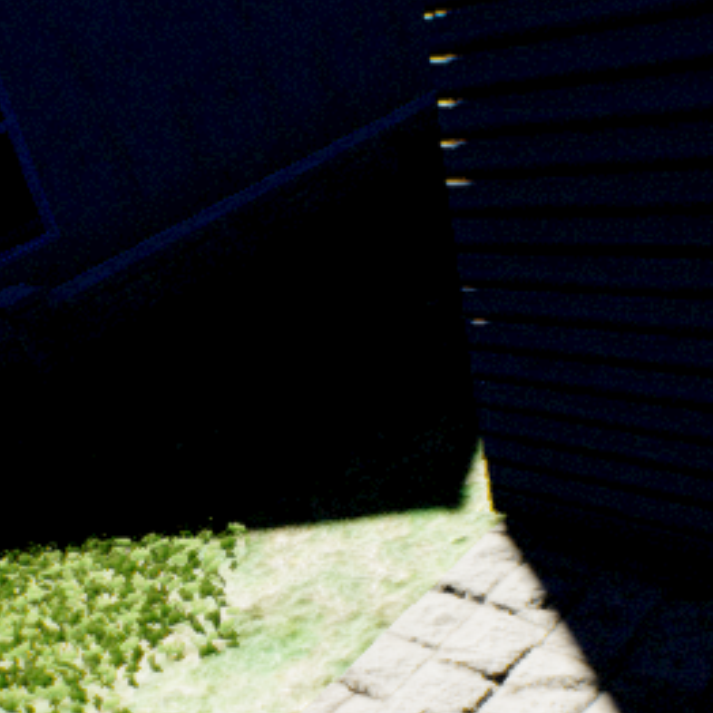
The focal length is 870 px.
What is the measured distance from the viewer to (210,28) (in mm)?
11746

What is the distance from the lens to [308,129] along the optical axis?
13228mm

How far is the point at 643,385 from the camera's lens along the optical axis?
162 inches

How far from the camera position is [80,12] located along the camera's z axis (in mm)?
10322

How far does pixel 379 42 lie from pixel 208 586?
1103cm

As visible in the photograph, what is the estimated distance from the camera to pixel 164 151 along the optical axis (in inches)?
446

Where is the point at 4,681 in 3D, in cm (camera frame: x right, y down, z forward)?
(-193, 177, 431)

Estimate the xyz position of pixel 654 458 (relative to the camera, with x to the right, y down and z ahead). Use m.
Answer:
(1.34, 0.51, 4.22)

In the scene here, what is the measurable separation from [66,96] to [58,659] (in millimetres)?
7534

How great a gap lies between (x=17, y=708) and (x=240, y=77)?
970cm

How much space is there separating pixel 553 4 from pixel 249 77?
913 cm

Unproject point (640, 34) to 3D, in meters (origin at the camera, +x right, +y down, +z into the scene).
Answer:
(0.96, -1.07, 3.57)

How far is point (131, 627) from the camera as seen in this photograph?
456 centimetres

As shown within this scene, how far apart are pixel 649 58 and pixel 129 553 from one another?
3751mm

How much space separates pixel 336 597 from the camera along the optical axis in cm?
456

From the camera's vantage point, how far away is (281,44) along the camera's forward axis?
12682 mm

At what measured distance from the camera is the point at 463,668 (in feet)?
12.9
